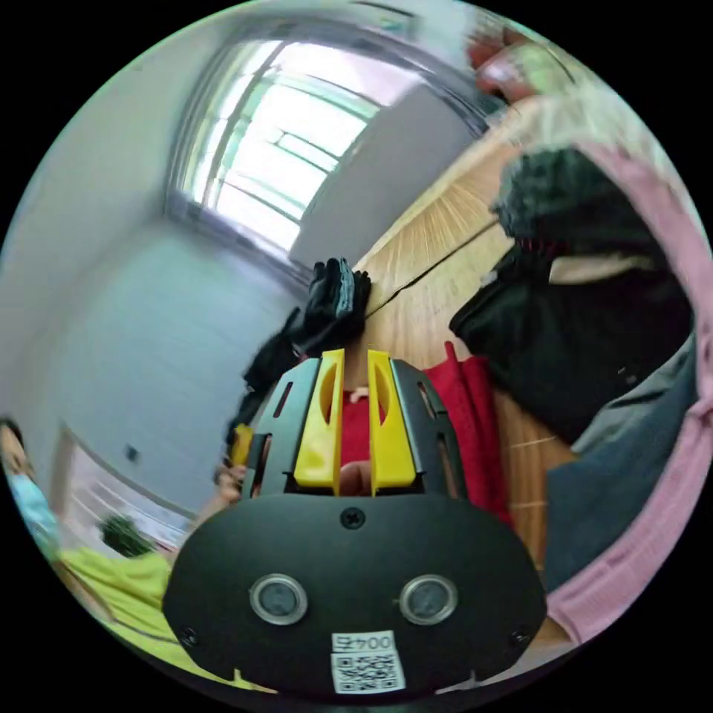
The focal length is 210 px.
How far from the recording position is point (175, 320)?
1591 millimetres

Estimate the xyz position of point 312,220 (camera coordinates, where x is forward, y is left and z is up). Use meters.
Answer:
(1.960, 0.511, 1.573)

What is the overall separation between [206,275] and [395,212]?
2214mm

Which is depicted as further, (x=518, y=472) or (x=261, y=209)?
(x=261, y=209)

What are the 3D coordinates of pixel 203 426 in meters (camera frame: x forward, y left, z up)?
(1.492, 1.389, -0.574)

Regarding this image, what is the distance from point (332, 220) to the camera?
190.4cm

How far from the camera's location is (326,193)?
167.2 centimetres

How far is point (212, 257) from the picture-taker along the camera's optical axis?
204.7 cm

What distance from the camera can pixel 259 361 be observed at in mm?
1155

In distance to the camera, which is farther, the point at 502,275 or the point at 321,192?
the point at 321,192

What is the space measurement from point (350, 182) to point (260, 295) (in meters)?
1.652

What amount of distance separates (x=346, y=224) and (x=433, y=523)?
2393 millimetres

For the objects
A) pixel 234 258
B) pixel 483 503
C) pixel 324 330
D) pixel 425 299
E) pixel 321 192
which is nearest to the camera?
pixel 483 503

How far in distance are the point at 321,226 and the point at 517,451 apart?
97.77 inches

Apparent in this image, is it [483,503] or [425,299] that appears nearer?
[483,503]

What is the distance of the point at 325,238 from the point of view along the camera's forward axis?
2.089 metres

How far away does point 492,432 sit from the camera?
0.663 feet

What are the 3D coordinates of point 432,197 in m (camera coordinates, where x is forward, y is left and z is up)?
(0.863, -0.401, 0.883)

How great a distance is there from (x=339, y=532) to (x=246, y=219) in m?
3.237

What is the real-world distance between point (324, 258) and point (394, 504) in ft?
8.608

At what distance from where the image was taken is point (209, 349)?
5.763 ft

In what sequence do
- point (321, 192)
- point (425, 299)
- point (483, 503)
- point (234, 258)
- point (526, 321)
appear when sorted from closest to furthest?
point (483, 503), point (526, 321), point (425, 299), point (321, 192), point (234, 258)

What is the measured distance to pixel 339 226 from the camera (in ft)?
6.345
